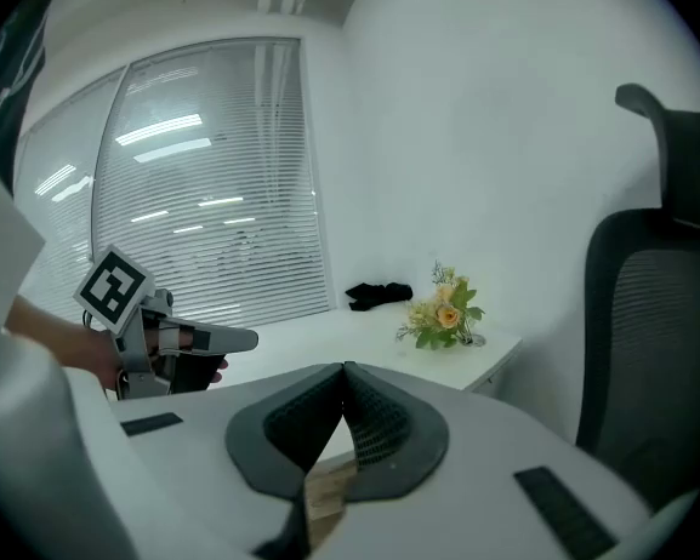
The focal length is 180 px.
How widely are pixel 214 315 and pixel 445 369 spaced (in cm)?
80.8

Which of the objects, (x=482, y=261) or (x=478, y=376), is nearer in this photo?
(x=478, y=376)

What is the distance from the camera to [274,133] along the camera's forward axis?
0.644 meters

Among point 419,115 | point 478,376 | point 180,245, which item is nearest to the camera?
point 478,376

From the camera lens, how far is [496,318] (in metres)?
0.414

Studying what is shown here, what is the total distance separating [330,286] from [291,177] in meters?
0.506

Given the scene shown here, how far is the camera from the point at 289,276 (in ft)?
2.452

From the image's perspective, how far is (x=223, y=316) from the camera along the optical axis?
0.658 m

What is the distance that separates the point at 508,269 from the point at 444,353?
256 millimetres

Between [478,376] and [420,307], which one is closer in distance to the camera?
[478,376]

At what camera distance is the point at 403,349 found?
0.417m

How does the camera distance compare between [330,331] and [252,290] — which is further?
[252,290]

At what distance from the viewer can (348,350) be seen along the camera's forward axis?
452 mm

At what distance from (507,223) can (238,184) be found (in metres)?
0.910

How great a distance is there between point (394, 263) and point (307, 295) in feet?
1.360

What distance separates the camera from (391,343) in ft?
1.494

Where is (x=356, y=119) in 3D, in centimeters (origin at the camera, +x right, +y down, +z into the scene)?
(3.6, -82.0, 75.2)

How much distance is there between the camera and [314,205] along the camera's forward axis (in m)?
0.747

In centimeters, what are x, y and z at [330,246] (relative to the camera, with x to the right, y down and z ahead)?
(-8.2, -14.2, 76.9)

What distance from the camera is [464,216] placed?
0.456m

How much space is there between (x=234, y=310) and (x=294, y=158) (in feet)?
2.311

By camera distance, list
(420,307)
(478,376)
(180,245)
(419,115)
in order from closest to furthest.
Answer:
(478,376)
(420,307)
(419,115)
(180,245)

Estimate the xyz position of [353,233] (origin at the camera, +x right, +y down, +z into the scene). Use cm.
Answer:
(1.7, -20.9, 80.3)
